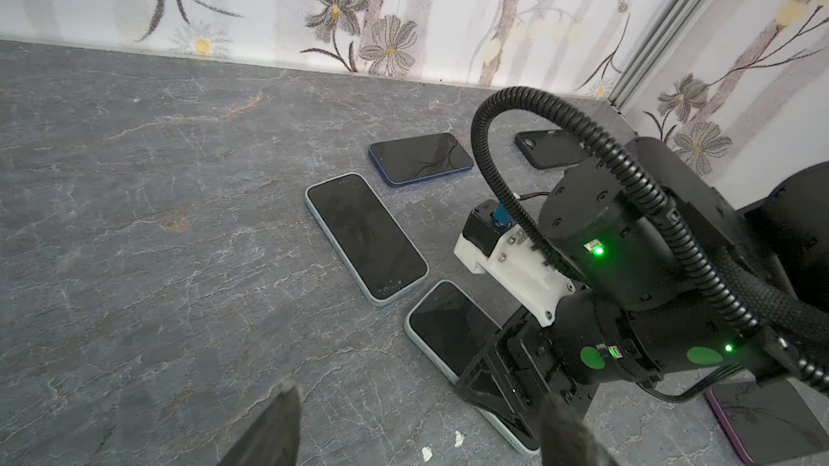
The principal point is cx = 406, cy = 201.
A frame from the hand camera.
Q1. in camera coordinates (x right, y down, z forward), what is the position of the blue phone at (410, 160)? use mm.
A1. (-14, -50, 488)

